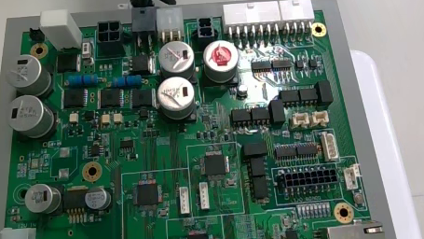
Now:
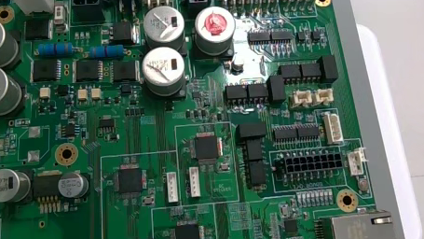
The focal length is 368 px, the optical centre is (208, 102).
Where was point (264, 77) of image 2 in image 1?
[266, 101]
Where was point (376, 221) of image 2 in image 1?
[368, 231]
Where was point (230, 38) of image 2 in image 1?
[235, 68]
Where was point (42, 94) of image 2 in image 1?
[71, 119]
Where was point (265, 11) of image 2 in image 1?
[266, 42]
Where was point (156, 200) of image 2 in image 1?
[170, 212]
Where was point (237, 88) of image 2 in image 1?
[242, 111]
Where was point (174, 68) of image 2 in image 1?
[185, 95]
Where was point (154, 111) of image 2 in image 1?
[168, 133]
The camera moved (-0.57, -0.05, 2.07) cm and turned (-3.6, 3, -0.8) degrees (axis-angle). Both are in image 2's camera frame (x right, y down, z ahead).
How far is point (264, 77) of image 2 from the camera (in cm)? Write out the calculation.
Same point in image 1: (266, 101)
Lens distortion: small
With the camera's turn undone = (266, 101) rotated by (3.6, -3, 0.8) degrees = (247, 79)
Disparity in x = 247 − 264 = -17 px
Pixels from centre = 247 − 208 = 39 px
Depth = (focal length × move right − pixels from centre × move ahead) / disparity = (368 × (-0.57) − 39 × 2.07) / (-17) = (-209.76 − 80.73) / (-17) = -290.49 / (-17) = 17.1 cm
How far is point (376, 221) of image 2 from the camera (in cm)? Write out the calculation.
Same point in image 1: (368, 231)
Lens distortion: small
With the camera's turn undone = (368, 231) rotated by (3.6, -3, 0.8) degrees = (341, 205)
Disparity in x = 341 − 376 = -35 px
Pixels from centre = 341 − 208 = 133 px
Depth = (focal length × move right − pixels from centre × move ahead) / disparity = (368 × (-0.57) − 133 × 2.07) / (-35) = (-209.76 − 275.31) / (-35) = -485.07 / (-35) = 13.9 cm
